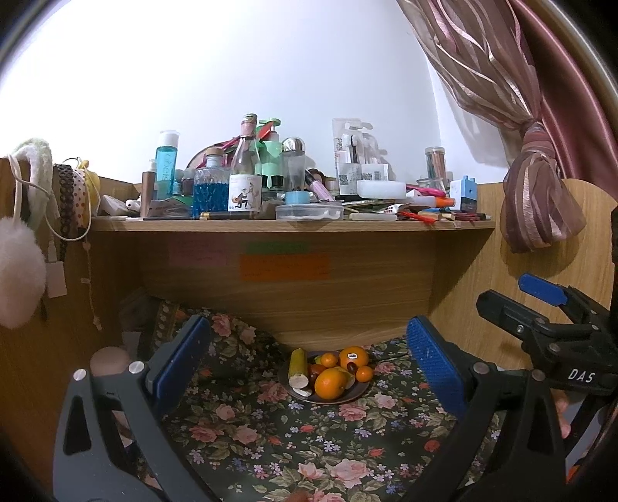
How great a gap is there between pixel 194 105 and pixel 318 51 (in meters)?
0.361

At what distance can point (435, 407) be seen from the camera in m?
0.320

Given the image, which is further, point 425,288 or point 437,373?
point 425,288

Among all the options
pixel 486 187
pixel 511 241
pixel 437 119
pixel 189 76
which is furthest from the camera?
pixel 437 119

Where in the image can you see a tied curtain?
[537, 193]

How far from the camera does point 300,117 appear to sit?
0.511 meters

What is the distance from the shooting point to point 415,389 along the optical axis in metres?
0.396

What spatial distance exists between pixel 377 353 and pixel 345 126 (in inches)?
21.77

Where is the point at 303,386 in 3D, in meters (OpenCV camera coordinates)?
(-0.010, 0.250, 0.382)

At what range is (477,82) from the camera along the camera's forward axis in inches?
10.62

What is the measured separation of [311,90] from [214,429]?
74.6 centimetres

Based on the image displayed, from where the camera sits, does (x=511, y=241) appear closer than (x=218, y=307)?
Yes

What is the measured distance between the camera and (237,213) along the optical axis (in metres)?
0.311

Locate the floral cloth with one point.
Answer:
(270, 444)

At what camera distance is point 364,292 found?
58.5cm

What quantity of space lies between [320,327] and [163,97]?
0.729 m

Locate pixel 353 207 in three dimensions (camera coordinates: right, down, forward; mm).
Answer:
(70, -67, 370)

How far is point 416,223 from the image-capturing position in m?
0.347

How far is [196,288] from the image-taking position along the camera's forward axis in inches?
19.99

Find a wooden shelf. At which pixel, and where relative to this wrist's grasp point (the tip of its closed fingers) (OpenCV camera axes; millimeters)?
(294, 224), offset (-20, -67, 183)
